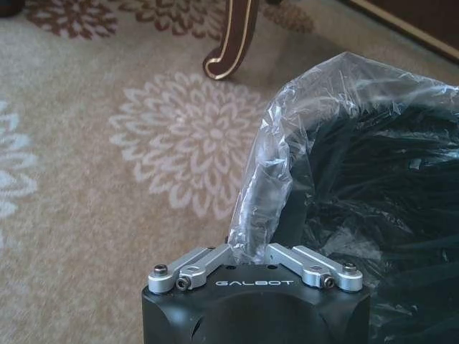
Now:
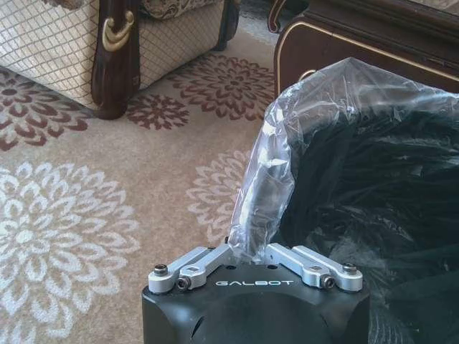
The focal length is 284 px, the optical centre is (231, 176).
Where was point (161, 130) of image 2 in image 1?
[77, 39]
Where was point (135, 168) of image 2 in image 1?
[36, 85]
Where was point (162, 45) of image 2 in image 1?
out of view
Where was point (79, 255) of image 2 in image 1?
out of view
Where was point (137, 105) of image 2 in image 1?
[41, 3]
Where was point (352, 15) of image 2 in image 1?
out of view
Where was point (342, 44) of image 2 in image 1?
out of view
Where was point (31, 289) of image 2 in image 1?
out of view
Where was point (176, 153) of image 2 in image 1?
[97, 70]
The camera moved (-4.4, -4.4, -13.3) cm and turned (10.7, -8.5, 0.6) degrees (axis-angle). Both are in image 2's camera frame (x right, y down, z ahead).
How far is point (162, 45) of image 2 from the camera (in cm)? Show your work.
Same point in image 1: out of view, so can't triangulate
Depth by eye ~ 95.4 cm
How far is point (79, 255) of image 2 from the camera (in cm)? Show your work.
Same point in image 1: out of view, so can't triangulate
Depth by eye ~ 57.0 cm
